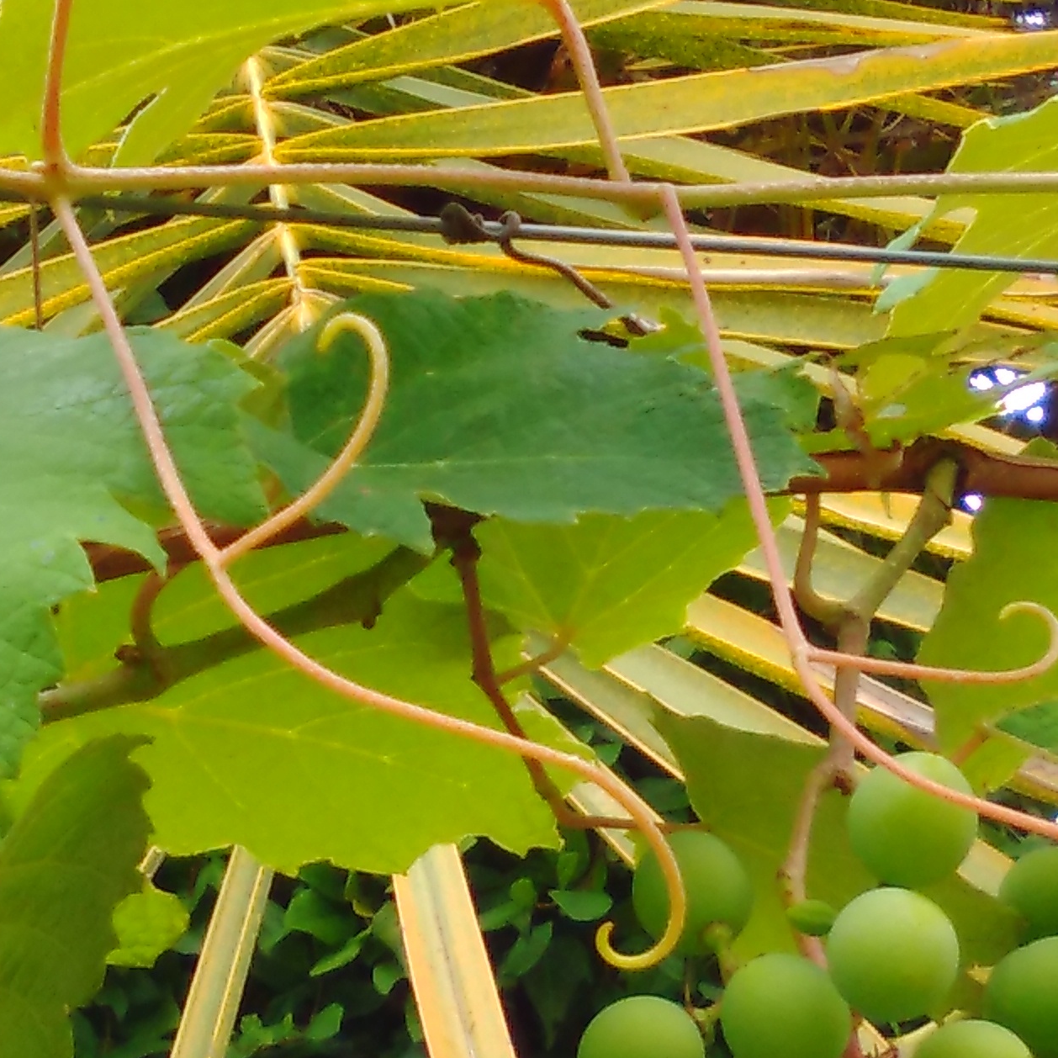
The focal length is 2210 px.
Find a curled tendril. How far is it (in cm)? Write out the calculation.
Location: (298, 656)
Edges: (52, 203), (679, 934)
Apparent size = sqrt((679 - 52)^2 + (934 - 203)^2) = 963 px
Real size: about 11.2 cm
Depth = focal length * real size / apparent size = 2210 * 11.2 / 963 = 25.7 cm
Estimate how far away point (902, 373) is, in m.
0.334
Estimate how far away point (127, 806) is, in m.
0.313
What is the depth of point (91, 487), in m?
0.265
